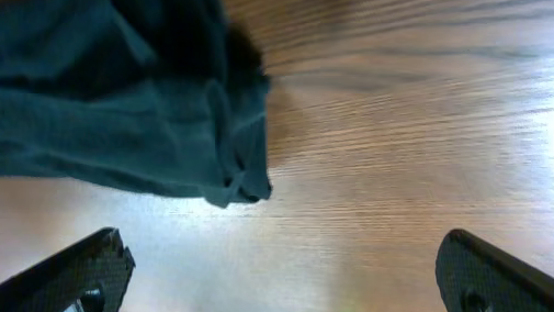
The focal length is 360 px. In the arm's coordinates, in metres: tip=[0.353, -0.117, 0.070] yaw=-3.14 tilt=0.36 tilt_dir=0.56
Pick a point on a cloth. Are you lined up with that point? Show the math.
Cloth: pixel (101, 80)
Where the gripper would land: (340, 124)
Offset right in the picture ≈ -0.126 m
Offset up in the picture ≈ 0.004 m
Picture right, in the arm's axes = (cos(yaw), sin(yaw)) = (cos(-3.14), sin(-3.14)) = (-1.000, -0.002)
Picture up, in the arm's axes = (-sin(yaw), cos(yaw)) = (0.002, -1.000)
Move = offset right * picture right + offset up * picture up = -0.126 * (-1.000, -0.002) + 0.004 * (0.002, -1.000) = (0.126, -0.004) m
Goal = tip + move = (0.353, -0.117) + (0.126, -0.004) = (0.479, -0.121) m
Distance to move = sqrt(0.126^2 + (-0.004)^2) = 0.126 m
Lined up (within 0.02 m)? 0.126 >= 0.02, so no
